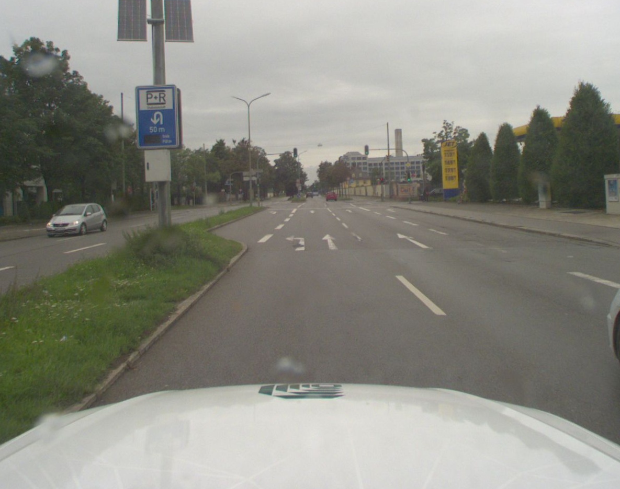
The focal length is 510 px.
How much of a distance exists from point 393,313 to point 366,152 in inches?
1845

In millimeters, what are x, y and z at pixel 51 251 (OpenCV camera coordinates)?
(-8763, 193, 16976)

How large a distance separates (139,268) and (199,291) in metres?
1.79

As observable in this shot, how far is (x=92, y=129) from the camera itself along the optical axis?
123 ft

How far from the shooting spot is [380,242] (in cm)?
1565

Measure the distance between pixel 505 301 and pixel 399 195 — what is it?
65.4 m

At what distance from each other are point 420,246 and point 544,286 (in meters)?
5.99

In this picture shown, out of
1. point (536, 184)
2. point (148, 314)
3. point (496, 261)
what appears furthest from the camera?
point (536, 184)

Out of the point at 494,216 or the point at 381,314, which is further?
the point at 494,216

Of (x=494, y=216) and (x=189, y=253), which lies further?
(x=494, y=216)

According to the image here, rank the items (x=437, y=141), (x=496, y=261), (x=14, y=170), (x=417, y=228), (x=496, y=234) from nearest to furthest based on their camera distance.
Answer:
(x=496, y=261) < (x=496, y=234) < (x=417, y=228) < (x=14, y=170) < (x=437, y=141)

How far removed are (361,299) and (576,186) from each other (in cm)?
2170

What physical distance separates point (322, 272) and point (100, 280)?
13.1 ft

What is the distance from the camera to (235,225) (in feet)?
82.4

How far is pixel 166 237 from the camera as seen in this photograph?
32.2ft

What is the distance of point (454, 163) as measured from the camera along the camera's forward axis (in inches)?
1937

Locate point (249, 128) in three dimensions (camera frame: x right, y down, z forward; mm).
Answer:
(-5556, -10543, 45583)

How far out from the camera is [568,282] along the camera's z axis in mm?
8557

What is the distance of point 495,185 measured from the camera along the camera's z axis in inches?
1388

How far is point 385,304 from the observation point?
704cm

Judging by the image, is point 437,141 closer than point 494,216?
No

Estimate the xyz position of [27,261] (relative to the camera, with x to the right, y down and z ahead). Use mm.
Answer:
(-7923, 446, 14100)

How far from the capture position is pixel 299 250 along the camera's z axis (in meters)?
13.4
